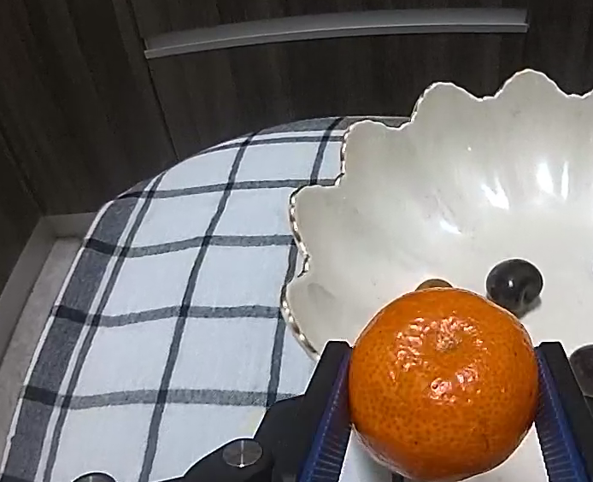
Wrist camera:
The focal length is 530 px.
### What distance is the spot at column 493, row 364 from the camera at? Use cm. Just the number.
9.4

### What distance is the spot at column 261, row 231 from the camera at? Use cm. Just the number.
33.3

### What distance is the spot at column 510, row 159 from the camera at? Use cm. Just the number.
30.0

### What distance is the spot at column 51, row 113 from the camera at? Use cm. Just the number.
86.4

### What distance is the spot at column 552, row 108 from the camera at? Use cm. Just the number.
29.3

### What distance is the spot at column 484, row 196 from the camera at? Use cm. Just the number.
30.1

